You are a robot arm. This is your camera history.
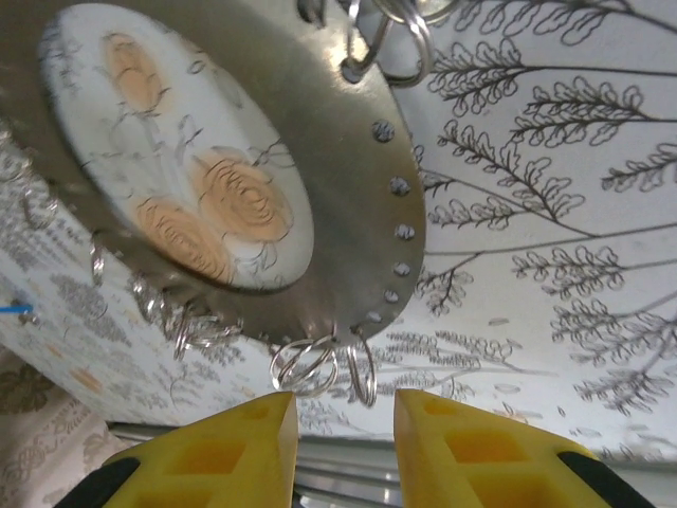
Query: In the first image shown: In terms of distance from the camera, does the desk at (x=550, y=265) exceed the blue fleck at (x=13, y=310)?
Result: no
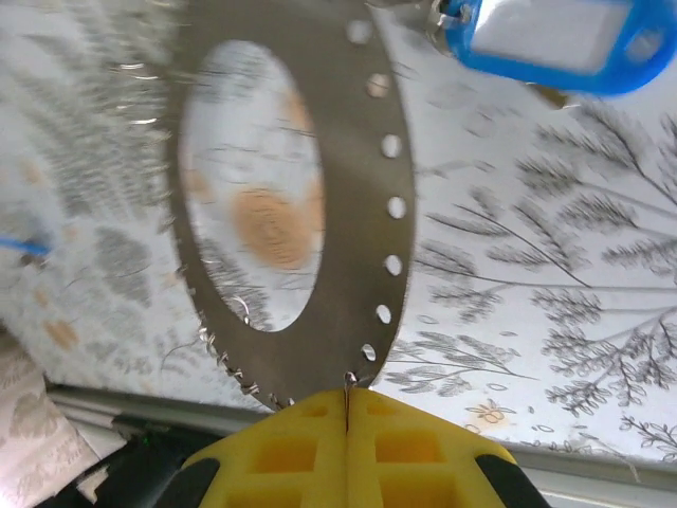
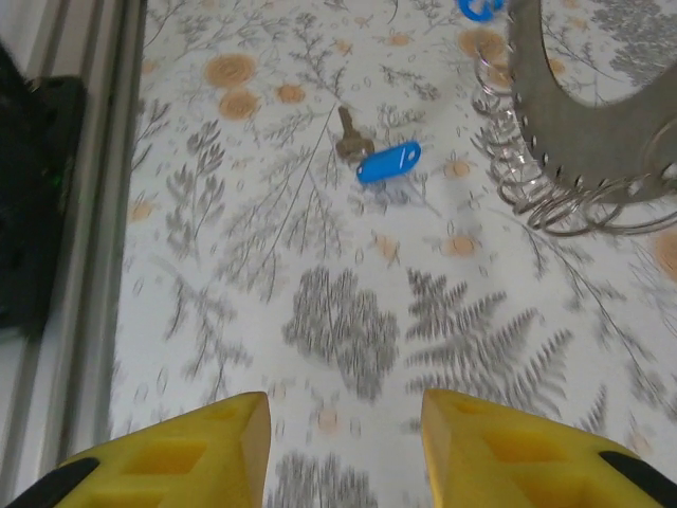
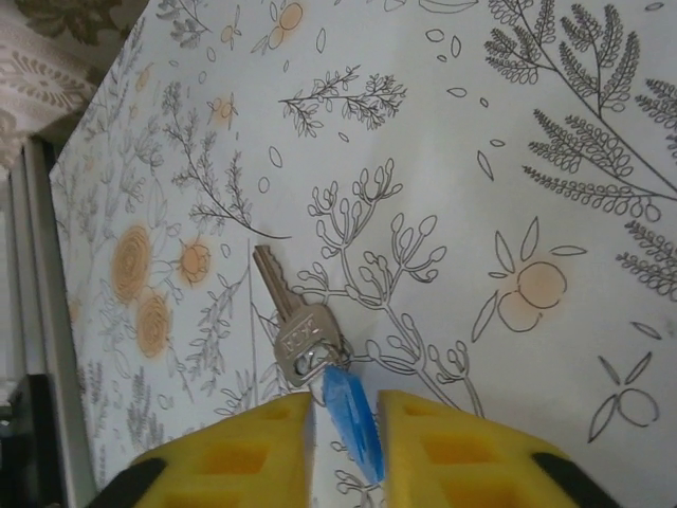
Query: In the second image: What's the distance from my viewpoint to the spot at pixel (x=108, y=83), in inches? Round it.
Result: about 7 in
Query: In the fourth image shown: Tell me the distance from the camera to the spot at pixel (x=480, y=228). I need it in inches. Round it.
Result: about 4 in
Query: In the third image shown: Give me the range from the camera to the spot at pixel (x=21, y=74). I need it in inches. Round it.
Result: about 8 in
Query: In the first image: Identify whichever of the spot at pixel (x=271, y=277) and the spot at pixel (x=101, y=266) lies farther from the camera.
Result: the spot at pixel (x=101, y=266)
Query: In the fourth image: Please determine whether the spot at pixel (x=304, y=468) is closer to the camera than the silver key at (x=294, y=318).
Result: yes
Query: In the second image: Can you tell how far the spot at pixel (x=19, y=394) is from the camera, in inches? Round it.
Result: about 22 in
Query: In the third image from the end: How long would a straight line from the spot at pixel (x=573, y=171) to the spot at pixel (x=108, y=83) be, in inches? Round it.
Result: about 7 in
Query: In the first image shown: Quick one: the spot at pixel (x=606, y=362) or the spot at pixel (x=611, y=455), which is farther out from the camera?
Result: the spot at pixel (x=611, y=455)
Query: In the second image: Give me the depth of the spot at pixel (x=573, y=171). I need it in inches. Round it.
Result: about 4 in
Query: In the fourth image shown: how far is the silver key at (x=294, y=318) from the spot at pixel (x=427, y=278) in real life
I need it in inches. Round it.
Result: about 2 in
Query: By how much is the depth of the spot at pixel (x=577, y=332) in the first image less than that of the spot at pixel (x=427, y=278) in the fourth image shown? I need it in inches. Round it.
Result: 1 in
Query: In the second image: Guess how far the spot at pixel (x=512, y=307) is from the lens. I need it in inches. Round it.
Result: about 5 in
